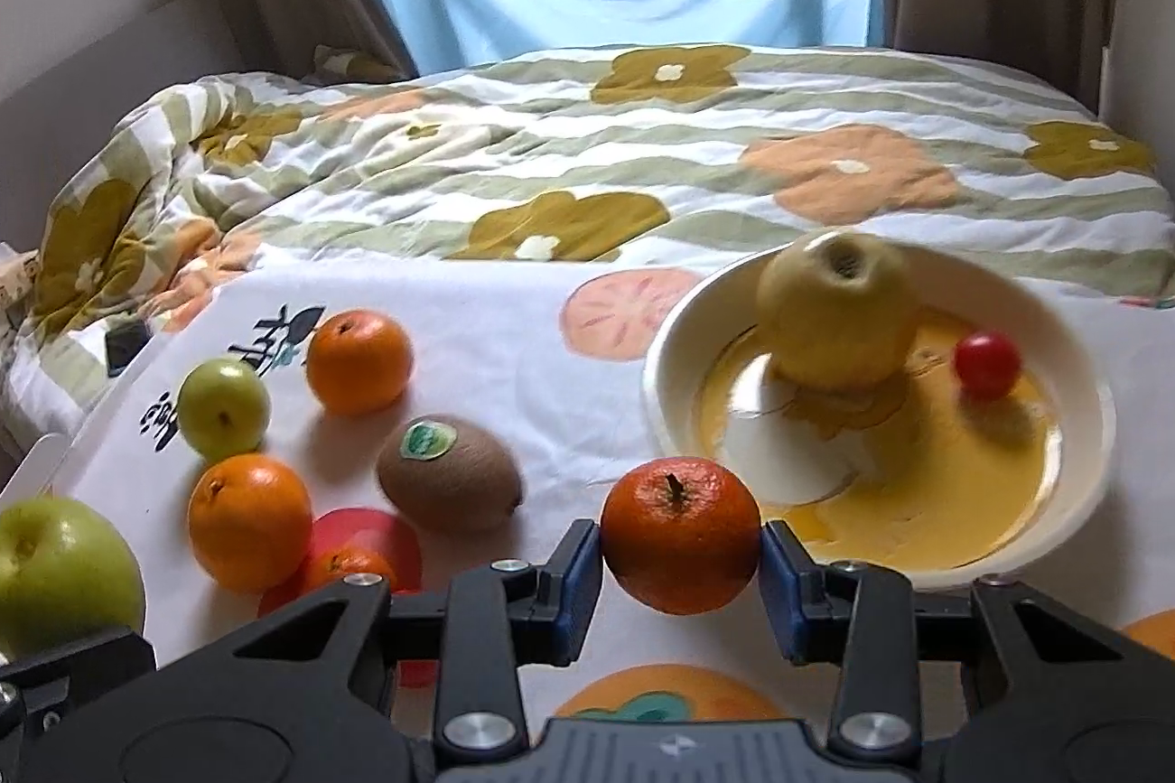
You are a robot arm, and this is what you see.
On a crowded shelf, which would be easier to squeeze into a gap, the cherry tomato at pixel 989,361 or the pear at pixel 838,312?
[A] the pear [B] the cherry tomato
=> [B] the cherry tomato
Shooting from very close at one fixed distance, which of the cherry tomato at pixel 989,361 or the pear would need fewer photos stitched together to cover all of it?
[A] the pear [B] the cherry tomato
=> [B] the cherry tomato
